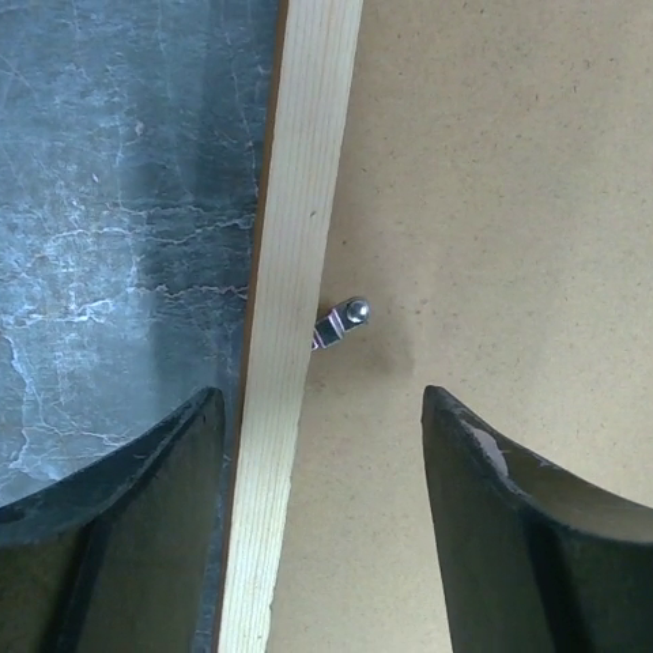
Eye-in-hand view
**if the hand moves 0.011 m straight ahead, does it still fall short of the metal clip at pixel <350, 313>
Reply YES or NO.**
YES

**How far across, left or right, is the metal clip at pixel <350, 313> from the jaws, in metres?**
0.008 m to the right

